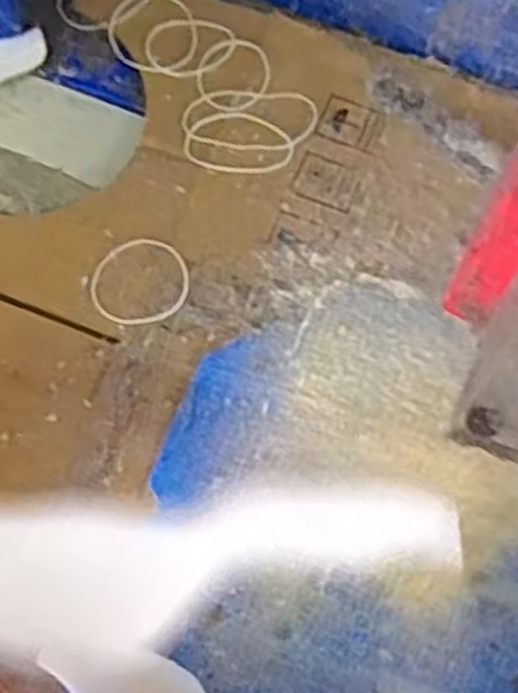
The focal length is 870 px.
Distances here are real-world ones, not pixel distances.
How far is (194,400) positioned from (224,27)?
0.26 m

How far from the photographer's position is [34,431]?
0.48m

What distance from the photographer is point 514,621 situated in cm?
44.5

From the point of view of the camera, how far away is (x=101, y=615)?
0.989 ft

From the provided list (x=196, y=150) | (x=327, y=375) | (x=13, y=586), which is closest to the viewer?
(x=13, y=586)

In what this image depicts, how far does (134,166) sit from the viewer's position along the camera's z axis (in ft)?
1.80

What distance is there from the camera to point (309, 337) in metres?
0.50

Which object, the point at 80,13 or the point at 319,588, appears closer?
the point at 319,588

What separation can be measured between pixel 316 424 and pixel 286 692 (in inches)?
5.66

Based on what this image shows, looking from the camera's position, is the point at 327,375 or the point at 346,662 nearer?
the point at 346,662

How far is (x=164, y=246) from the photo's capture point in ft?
1.72

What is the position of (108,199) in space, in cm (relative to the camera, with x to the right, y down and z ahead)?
(-9.2, -8.8, 53.9)

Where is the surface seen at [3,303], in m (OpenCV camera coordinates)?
(-0.147, -0.024, 0.503)

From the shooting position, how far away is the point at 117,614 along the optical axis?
30.2 cm

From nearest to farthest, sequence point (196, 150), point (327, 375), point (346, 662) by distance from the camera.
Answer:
point (346, 662) < point (327, 375) < point (196, 150)

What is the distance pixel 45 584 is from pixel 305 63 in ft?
1.28

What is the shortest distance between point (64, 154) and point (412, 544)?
0.37 m

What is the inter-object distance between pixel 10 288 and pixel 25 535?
236mm

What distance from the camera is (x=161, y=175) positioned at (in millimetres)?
545

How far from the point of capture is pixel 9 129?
56.3 centimetres

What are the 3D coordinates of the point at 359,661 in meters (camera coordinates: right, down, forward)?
(0.052, 0.163, 0.437)

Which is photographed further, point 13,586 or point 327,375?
point 327,375

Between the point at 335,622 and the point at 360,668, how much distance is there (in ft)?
0.09
